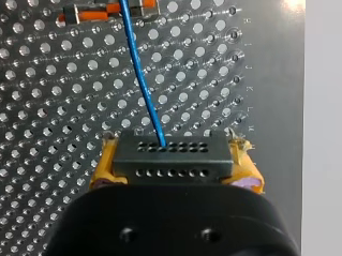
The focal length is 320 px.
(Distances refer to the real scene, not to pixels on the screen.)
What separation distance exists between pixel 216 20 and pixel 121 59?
9.1cm

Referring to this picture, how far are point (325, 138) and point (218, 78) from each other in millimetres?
127

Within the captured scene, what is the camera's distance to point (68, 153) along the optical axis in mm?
335

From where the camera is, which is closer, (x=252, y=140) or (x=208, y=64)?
(x=208, y=64)

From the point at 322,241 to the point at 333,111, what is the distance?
6.16 inches

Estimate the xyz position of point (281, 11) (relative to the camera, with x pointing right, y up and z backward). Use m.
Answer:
(0.095, 0.100, -0.277)

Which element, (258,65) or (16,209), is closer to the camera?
(258,65)

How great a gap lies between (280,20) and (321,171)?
0.534ft

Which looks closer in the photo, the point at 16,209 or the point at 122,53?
the point at 122,53

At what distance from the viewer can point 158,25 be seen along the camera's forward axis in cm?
28.5

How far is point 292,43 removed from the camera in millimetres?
286

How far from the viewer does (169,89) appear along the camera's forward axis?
306 millimetres

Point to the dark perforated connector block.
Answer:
[170, 170]

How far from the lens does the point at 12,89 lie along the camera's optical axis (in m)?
0.312

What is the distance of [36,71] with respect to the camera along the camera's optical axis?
30.5 centimetres

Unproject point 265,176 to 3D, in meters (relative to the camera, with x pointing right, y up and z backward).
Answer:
(0.098, -0.050, -0.335)

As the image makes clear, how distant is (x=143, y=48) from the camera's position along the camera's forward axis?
29.4cm

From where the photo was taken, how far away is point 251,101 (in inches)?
12.06
